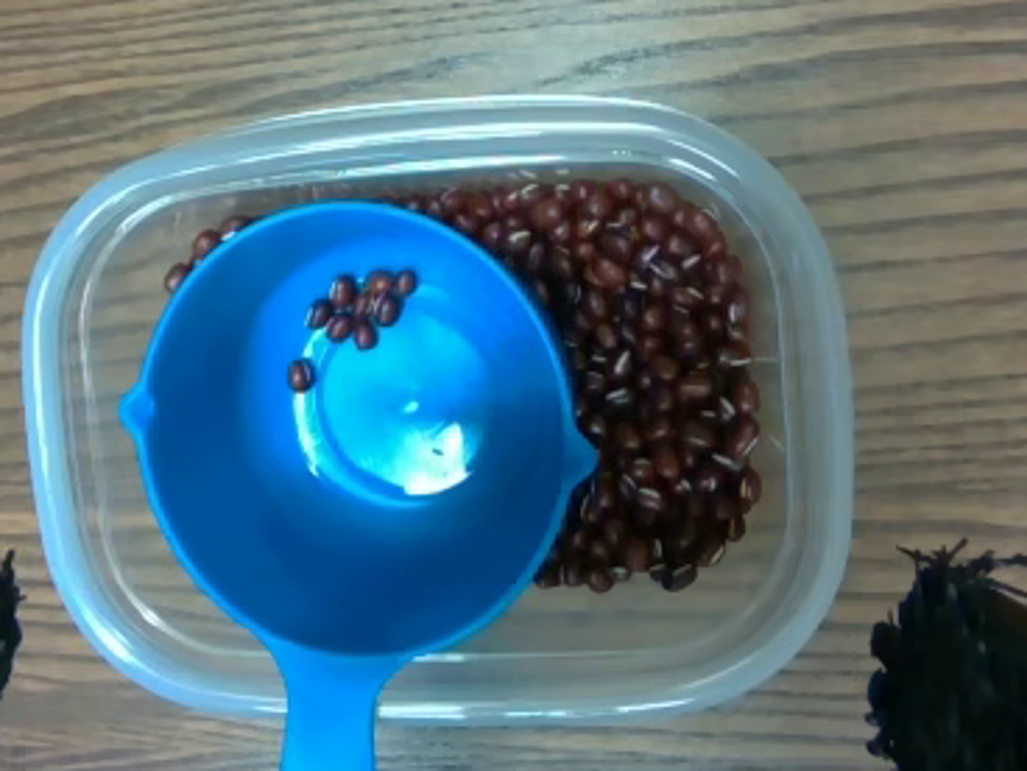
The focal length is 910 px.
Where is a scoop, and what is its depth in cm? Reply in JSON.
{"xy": [355, 501], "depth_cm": 21.8}
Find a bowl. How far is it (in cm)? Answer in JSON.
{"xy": [598, 660], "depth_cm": 17.7}
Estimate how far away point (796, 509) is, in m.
0.166
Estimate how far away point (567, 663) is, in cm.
17.9
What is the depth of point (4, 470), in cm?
26.5
